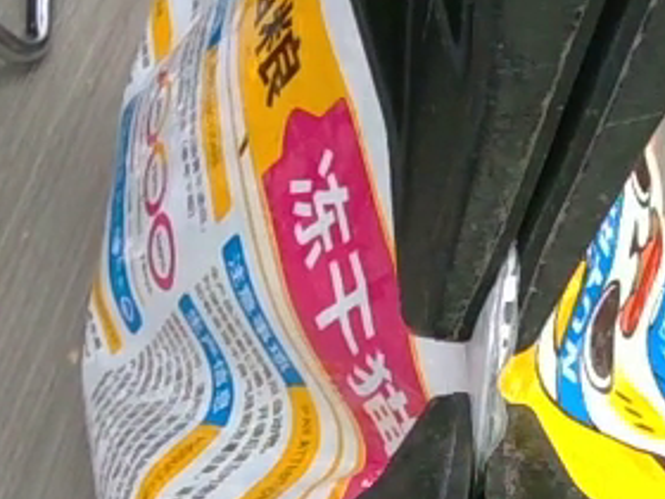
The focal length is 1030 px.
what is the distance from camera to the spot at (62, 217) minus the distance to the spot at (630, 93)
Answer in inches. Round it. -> 13
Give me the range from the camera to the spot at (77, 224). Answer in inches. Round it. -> 17
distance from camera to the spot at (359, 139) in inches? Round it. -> 7
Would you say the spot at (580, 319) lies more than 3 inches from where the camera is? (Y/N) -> Y
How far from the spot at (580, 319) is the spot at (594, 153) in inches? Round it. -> 4
